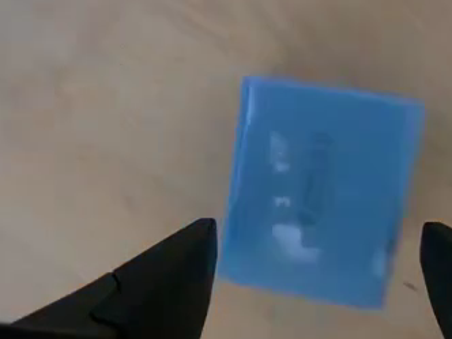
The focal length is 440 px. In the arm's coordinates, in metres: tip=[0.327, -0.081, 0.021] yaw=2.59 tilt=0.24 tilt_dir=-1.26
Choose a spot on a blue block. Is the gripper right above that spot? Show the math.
Blue block: pixel (321, 191)
Going straight down, the gripper lands at: (317, 237)
Gap right in the image ≈ 0.001 m
Gap up in the image ≈ 0.012 m
Image right, in the arm's axes = (cos(yaw), sin(yaw)) = (cos(2.59), sin(2.59)) = (-0.852, 0.524)
Image up, in the arm's axes = (-sin(yaw), cos(yaw)) = (-0.524, -0.852)
Move = gap right × image right + gap up × image up = 0.001 × (-0.852, 0.524) + 0.012 × (-0.524, -0.852) = (-0.007, -0.010) m
Target = tip + move = (0.327, -0.081) + (-0.007, -0.010) = (0.320, -0.091) m
Distance to move = √((-0.007)² + (-0.010)²) = 0.012 m
Lined up (within 0.02 m)? 0.012 < 0.02, so yes
